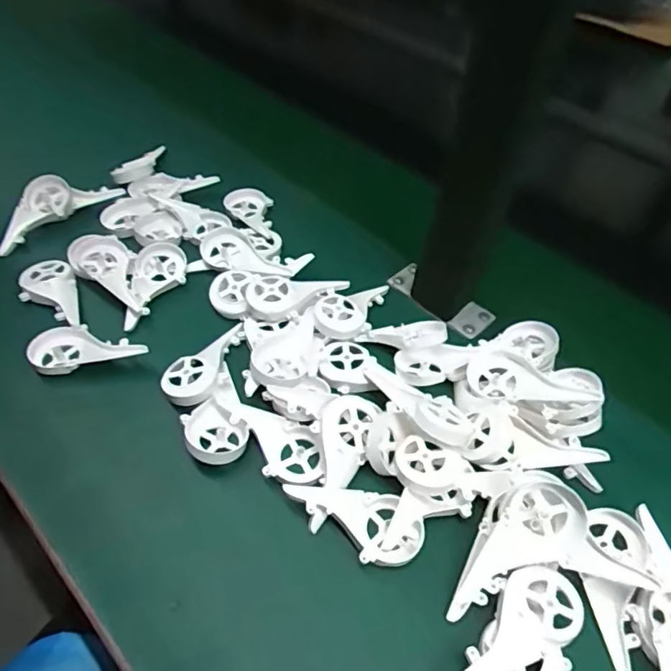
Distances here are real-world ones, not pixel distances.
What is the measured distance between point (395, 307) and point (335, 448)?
0.579 ft

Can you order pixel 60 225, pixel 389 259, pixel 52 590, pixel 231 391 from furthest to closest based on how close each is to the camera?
pixel 52 590 > pixel 389 259 > pixel 60 225 > pixel 231 391

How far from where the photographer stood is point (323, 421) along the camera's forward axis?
385 mm

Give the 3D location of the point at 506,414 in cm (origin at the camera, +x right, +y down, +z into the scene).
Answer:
(12.4, 5.7, 39.2)

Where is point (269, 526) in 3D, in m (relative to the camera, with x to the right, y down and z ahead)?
(-0.045, 0.129, 0.365)

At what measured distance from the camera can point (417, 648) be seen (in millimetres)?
319

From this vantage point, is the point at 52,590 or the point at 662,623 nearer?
the point at 662,623

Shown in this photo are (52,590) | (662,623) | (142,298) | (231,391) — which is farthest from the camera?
(52,590)

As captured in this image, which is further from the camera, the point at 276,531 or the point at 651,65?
the point at 651,65

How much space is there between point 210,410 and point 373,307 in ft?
0.575

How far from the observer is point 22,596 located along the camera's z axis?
3.242 feet

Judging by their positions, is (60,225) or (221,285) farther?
(60,225)

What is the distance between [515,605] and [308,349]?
0.757 feet

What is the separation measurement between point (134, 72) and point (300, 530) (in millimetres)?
1203

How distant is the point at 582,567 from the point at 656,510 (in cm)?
11.6

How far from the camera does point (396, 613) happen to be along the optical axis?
332 mm

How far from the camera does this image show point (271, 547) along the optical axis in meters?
0.360

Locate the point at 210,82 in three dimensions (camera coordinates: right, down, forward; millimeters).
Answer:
(-295, -594, 1272)

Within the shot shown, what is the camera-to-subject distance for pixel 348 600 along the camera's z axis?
1.108ft

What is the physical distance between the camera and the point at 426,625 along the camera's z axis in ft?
1.075

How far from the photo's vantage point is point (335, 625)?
12.96 inches

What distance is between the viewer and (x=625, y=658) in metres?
0.318

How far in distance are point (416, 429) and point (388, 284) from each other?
0.169 metres
